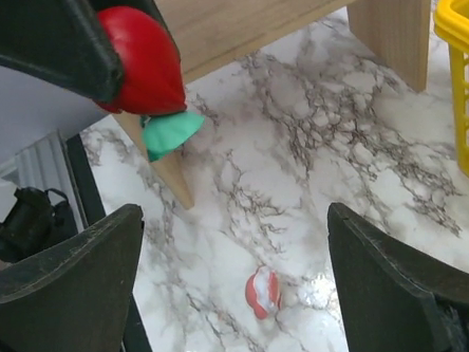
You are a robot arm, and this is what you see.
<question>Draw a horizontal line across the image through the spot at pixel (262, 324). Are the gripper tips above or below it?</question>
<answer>Above.</answer>
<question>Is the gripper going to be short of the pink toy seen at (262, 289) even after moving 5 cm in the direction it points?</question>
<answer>Yes.</answer>
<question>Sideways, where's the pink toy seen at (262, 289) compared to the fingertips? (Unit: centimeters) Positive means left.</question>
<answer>-2.0</answer>
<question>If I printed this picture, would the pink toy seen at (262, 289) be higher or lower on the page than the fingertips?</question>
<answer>Lower.</answer>
